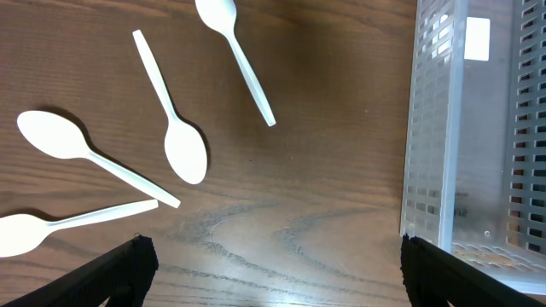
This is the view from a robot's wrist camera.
If the image were rotated by two quarter turns, would the white handle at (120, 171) sit on the left or right?
Answer: right
If the gripper pulled the white handle sideways toward itself, which way would the white handle slide, left or right, from the camera's view?
Answer: right
